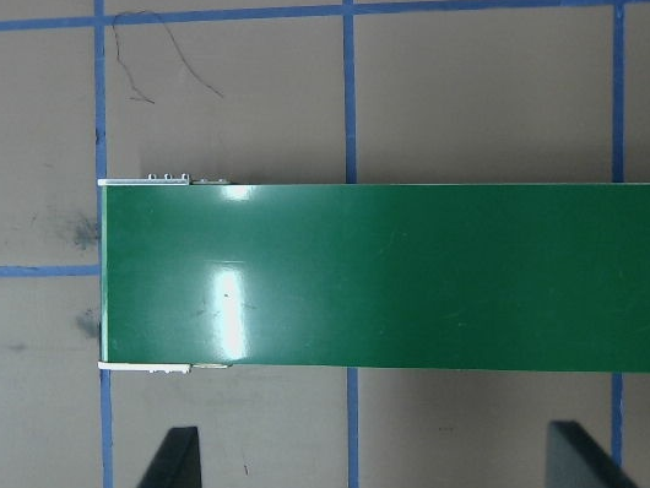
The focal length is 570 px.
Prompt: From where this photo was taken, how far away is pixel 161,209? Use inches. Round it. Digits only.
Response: 19

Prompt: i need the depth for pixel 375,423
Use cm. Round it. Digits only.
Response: 54

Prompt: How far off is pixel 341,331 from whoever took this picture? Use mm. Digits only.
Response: 465

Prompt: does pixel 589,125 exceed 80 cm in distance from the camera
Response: no

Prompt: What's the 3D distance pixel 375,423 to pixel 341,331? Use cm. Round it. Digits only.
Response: 13

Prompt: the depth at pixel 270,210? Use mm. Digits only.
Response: 466

